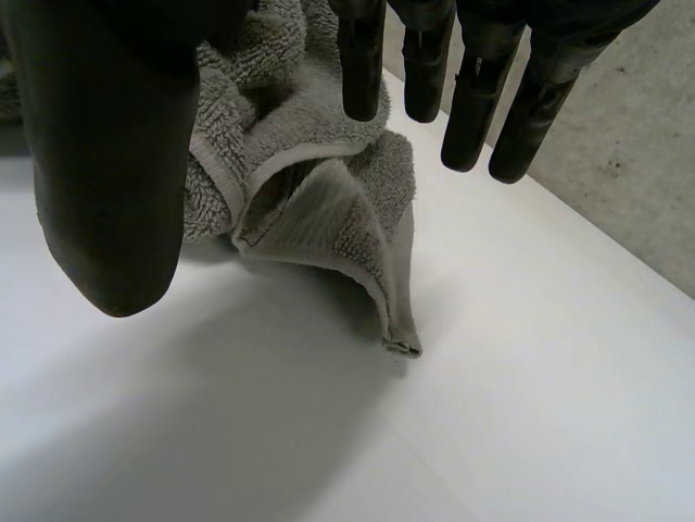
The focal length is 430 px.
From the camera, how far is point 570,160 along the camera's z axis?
1.941 ft

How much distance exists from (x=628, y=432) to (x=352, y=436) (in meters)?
0.19

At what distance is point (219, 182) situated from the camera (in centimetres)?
17.8

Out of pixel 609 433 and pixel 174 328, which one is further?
pixel 609 433

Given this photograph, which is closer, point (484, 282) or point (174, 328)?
point (174, 328)

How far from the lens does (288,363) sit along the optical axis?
16.8cm

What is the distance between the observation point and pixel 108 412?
0.13 metres

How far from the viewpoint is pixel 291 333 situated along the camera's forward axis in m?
0.18

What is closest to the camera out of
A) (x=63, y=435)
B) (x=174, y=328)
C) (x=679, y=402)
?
(x=63, y=435)

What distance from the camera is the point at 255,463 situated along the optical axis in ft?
0.45

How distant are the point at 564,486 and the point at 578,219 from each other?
0.47m

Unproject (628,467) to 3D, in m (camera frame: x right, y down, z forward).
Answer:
(0.149, 0.110, 0.222)

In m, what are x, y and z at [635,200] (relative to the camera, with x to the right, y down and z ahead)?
(0.384, -0.075, 0.558)

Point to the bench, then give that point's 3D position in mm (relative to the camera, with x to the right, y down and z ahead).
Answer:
(489, 381), at (75, 64, 221)

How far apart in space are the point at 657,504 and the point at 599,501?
0.04 meters

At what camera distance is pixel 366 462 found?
0.506 ft

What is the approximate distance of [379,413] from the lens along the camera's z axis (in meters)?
0.17

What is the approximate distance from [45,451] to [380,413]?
112 mm
